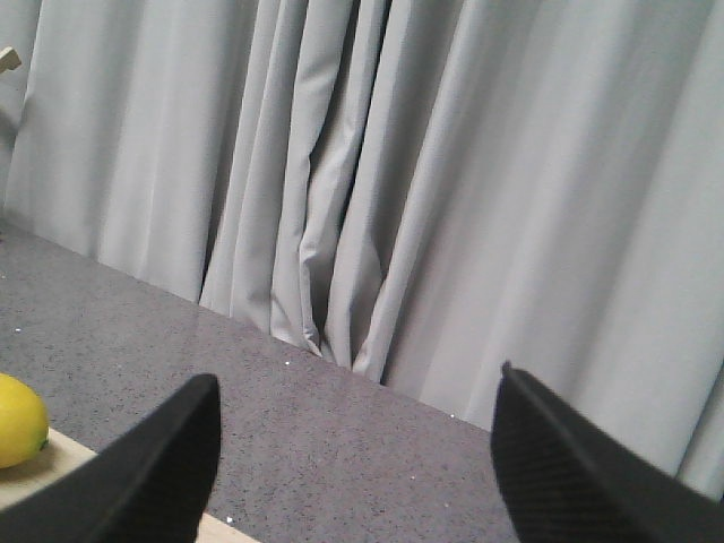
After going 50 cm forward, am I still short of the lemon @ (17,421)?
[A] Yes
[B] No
B
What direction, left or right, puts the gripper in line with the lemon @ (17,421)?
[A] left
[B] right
A
